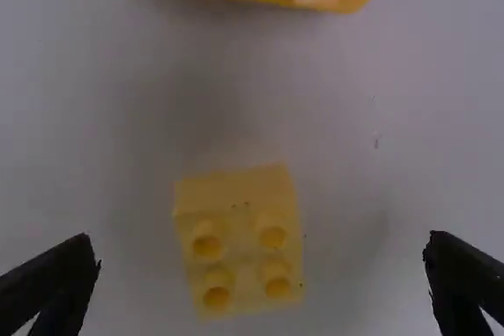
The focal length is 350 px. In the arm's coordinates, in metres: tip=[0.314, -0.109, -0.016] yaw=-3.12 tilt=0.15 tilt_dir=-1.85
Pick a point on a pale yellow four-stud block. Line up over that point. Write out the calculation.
Pale yellow four-stud block: at (240, 244)
Spot straight below the gripper: (262, 252)
Error right in the image ≈ -0.006 m
Error up in the image ≈ 0.007 m
Image right, in the arm's axes = (cos(yaw), sin(yaw)) = (cos(-3.12), sin(-3.12)) = (-1.000, -0.022)
Image up, in the arm's axes = (-sin(yaw), cos(yaw)) = (0.022, -1.000)
Move = error right × image right + error up × image up = -0.006 × (-1.000, -0.022) + 0.007 × (0.022, -1.000) = (0.006, -0.007) m
New position = tip + move = (0.314, -0.109) + (0.006, -0.007) = (0.320, -0.116) m
Distance to move = √(0.006² + (-0.007)²) = 0.009 m
Lined up before moving (within 0.02 m)? 0.009 < 0.02, so yes
